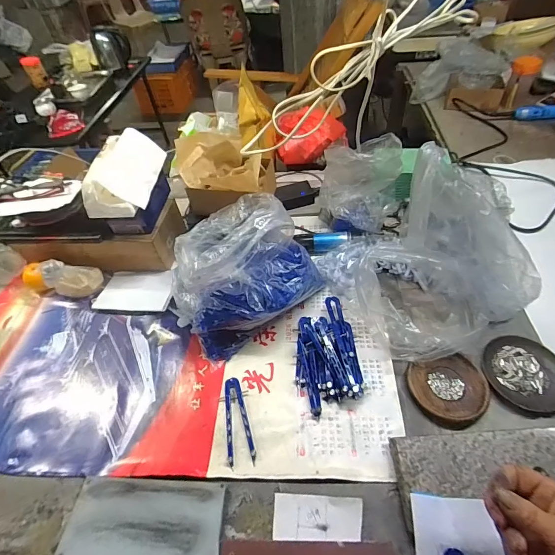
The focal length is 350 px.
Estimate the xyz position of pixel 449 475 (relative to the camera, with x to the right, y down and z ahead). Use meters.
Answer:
(0.217, 0.247, 0.459)

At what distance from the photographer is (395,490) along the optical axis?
47.3 centimetres

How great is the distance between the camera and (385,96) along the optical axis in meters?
2.013

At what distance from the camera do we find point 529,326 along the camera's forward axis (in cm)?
58.7

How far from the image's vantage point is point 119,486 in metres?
0.510

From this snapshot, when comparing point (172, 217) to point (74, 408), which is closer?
point (74, 408)

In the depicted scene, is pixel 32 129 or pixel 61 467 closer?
pixel 61 467

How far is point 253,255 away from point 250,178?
0.473 feet

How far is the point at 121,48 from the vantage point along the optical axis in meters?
1.929

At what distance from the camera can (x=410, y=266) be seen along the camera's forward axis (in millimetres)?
672

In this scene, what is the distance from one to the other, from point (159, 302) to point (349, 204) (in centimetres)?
42.5

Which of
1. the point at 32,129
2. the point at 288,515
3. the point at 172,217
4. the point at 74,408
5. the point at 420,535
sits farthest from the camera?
the point at 32,129

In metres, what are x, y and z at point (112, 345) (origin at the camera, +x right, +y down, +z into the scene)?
(-0.300, 0.122, 0.663)

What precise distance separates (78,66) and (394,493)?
242.2 cm

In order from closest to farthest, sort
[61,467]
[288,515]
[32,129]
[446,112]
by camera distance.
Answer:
[288,515]
[61,467]
[446,112]
[32,129]

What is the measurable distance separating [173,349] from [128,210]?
260 millimetres

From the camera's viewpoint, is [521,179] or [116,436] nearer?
[116,436]

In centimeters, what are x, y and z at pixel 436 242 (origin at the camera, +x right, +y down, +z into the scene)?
(29.0, -6.5, 63.3)

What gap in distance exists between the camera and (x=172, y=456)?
527mm

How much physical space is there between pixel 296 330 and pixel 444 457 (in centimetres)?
28.2

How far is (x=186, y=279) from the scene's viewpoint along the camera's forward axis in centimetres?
54.5

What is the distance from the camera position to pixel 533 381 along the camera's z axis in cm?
53.2

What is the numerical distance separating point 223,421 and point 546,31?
153.4 centimetres
